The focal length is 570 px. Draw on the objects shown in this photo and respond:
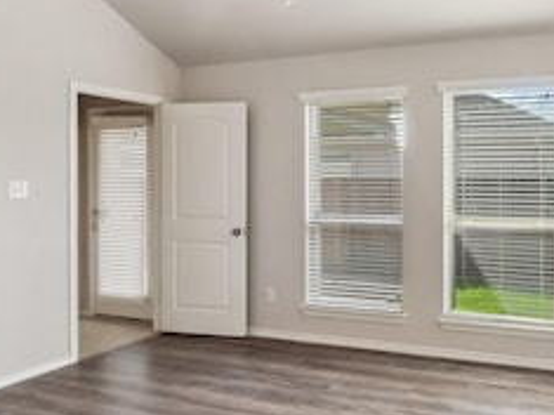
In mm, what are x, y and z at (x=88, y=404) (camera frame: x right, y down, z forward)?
(-1031, 1159, 3882)

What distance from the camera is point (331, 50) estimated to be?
15.0 ft

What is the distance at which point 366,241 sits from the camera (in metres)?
4.60

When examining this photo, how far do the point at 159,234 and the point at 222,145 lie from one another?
101 cm

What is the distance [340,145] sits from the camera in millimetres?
4698

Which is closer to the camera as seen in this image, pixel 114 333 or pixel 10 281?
pixel 10 281

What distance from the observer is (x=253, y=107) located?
16.7 feet

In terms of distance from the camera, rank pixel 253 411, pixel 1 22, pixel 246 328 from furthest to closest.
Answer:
1. pixel 246 328
2. pixel 1 22
3. pixel 253 411

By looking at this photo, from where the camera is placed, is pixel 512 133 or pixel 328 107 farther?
pixel 328 107

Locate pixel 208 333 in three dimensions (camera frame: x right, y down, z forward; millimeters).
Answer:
(-486, 1063, 5259)

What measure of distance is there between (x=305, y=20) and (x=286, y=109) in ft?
2.93

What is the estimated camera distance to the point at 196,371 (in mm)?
4345

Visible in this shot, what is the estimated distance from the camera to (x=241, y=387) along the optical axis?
3.92 meters

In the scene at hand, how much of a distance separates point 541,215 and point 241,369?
2.40 meters

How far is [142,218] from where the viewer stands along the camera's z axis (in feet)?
19.4

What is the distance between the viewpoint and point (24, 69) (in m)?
4.35

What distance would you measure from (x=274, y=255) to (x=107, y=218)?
6.39 feet

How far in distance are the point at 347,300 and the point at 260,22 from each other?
229 centimetres

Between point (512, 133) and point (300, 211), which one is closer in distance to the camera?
point (512, 133)

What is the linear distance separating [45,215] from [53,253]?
274 millimetres

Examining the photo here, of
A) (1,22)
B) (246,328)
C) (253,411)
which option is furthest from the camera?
(246,328)

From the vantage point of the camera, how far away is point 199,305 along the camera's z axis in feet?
17.3

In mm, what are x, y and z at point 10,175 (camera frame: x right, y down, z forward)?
(-1651, -234, 4349)
